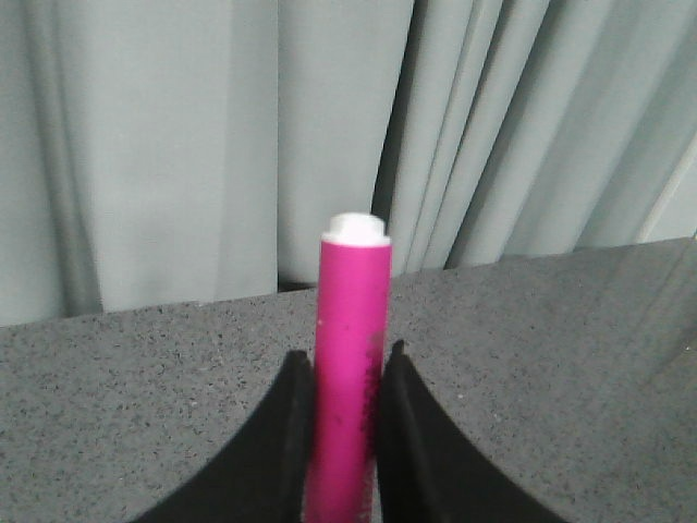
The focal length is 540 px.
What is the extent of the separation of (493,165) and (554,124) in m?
0.06

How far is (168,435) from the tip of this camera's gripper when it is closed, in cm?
21.7

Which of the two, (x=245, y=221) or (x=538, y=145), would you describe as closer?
(x=245, y=221)

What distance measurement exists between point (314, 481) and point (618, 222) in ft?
2.10

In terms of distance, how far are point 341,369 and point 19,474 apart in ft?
0.78

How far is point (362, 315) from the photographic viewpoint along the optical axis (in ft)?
0.34

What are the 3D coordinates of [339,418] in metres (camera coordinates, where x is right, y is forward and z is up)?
(-0.002, 0.101, -0.034)

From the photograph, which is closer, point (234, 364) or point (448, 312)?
point (234, 364)

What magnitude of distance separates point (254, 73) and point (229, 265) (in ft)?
0.46

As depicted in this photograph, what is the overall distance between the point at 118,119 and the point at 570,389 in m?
0.36

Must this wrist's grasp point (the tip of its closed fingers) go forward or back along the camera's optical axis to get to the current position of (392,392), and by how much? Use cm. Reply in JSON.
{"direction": "back", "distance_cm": 2.2}

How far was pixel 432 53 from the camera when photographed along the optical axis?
1.326 feet

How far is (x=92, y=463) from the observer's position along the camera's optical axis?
0.893 ft

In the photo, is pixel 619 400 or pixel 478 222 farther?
pixel 478 222

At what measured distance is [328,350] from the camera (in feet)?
0.34

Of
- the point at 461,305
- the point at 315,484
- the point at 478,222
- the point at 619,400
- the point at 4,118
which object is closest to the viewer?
the point at 315,484

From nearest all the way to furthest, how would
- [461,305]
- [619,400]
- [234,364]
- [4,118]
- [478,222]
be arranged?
[4,118]
[234,364]
[619,400]
[461,305]
[478,222]

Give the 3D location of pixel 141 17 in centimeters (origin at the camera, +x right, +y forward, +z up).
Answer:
(-10.7, 28.0, 11.5)

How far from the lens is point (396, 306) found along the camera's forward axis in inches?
17.55

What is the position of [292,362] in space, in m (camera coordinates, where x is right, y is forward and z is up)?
(-0.011, 0.105, -0.024)

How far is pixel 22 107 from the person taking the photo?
28.7 centimetres

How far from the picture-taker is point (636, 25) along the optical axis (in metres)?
0.48

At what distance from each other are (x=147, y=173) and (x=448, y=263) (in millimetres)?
338

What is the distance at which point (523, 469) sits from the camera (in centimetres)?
33.3

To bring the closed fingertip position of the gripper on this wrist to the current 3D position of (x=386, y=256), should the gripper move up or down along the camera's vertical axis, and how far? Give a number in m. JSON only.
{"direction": "up", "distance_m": 0.030}

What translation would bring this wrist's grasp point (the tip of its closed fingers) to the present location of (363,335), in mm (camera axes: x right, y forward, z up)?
(3, -13, 15)

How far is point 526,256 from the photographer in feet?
1.94
